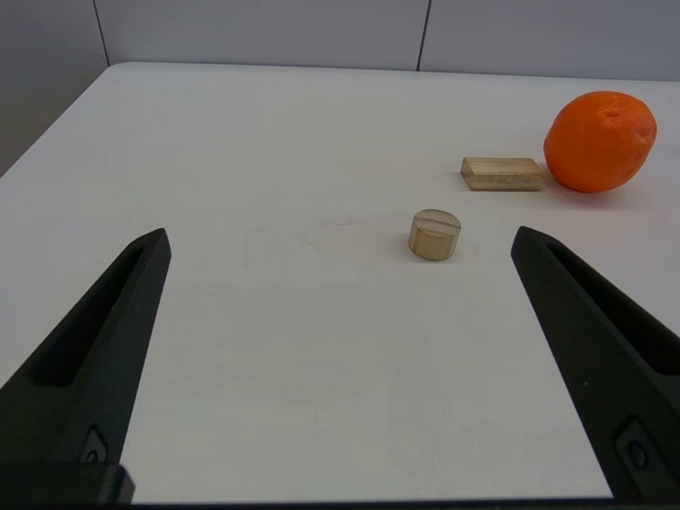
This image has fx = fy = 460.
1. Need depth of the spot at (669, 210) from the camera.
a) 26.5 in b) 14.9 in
b)
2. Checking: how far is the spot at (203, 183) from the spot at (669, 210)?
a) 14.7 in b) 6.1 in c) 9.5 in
a)
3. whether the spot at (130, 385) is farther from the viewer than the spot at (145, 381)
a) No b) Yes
a)
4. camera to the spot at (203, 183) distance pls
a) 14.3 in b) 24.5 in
a)
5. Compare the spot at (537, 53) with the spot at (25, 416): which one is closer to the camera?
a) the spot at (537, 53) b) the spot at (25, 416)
b)
